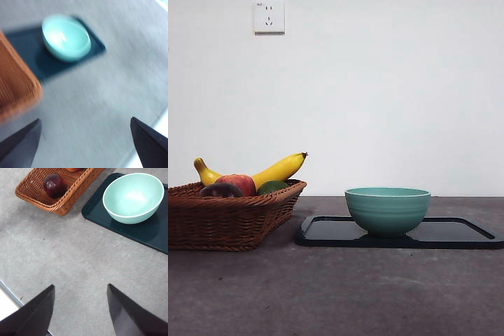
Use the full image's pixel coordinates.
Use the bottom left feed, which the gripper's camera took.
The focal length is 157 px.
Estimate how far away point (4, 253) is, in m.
0.45
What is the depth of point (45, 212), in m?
0.47
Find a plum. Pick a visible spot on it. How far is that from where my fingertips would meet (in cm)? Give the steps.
Where the fingertips would meet: at (81, 289), depth ≈ 12.3 cm
Plum: at (55, 185), depth ≈ 44.1 cm
Ahead = object depth - fingertip depth = 44.1 - 12.3 = 31.8 cm
Right of the fingertips ≈ -7.1 cm
Down from the fingertips ≈ -21.3 cm
Straight-line distance = √(ahead² + right² + down²) = √(31.8² + (-7.1)² + (-21.3)²) = 38.9 cm
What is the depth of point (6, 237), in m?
0.48
